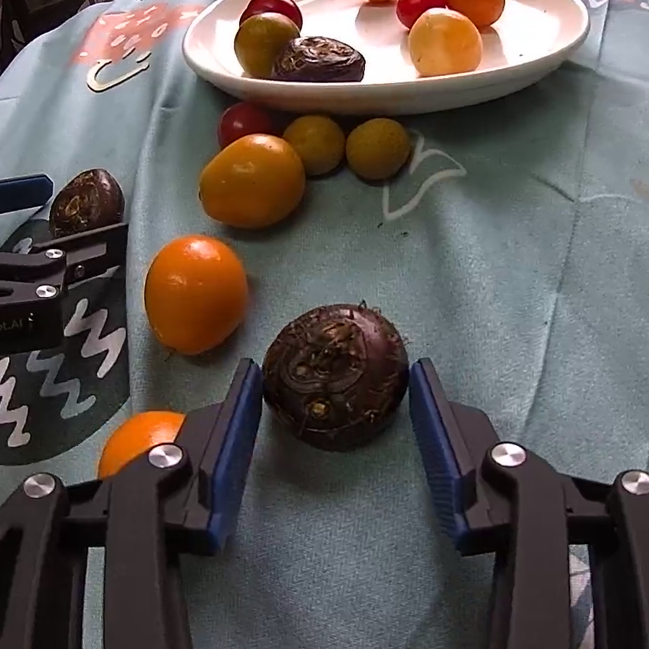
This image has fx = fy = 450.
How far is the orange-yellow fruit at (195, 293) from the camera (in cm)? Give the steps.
True span ≈ 3.7 cm
Edge pixels: (177, 238), (213, 347)
Apparent span = √((213 - 177)² + (347 - 238)²) = 115 px
Depth = focal length · true span / apparent span = 450 · 3.7 / 115 = 14.5 cm
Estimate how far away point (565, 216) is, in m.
0.152
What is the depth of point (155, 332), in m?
0.139
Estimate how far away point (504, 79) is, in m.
0.168
